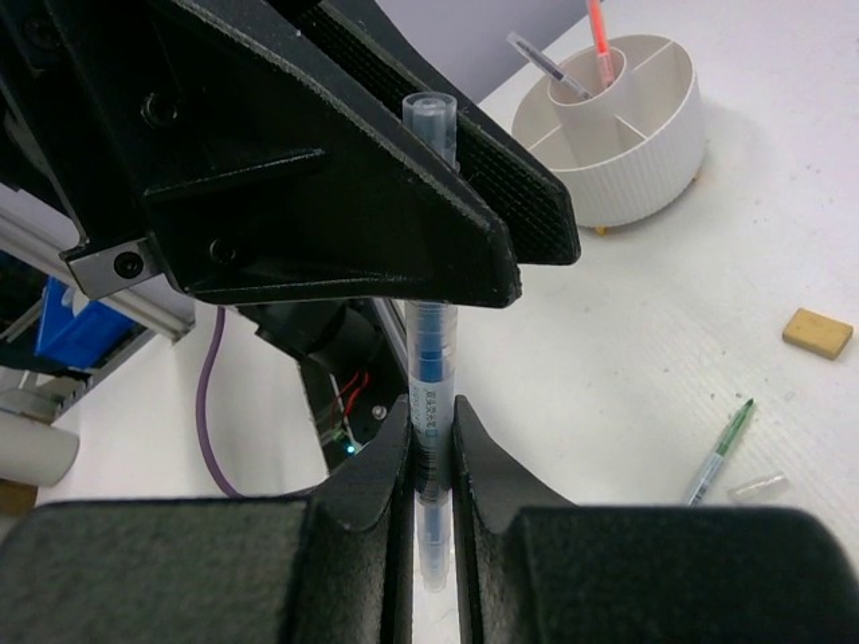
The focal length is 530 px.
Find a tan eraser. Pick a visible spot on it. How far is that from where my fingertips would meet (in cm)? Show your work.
Where the fingertips would meet: pixel (435, 393), depth: about 14.9 cm
Tan eraser: pixel (819, 334), depth: about 33.4 cm
Ahead = object depth - fingertip depth = 33.4 - 14.9 = 18.5 cm
Right of the fingertips: about 24.4 cm
Down from the fingertips: about -1.5 cm
Straight-line distance = sqrt(ahead^2 + right^2 + down^2) = sqrt(18.5^2 + 24.4^2 + (-1.5)^2) = 30.7 cm
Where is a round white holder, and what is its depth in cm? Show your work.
Location: (624, 148)
Edge pixels: (572, 57), (675, 196)
Span in the image = sqrt((675 - 572)^2 + (196 - 57)^2) = 173 px
Physical span: about 14.0 cm
Depth = focal length * physical span / span in the image = 530 * 14.0 / 173 = 42.9 cm
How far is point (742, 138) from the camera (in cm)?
44.6
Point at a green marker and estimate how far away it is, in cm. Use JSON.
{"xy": [729, 436], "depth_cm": 33.8}
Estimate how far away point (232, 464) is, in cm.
57.7
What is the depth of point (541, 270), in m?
0.491
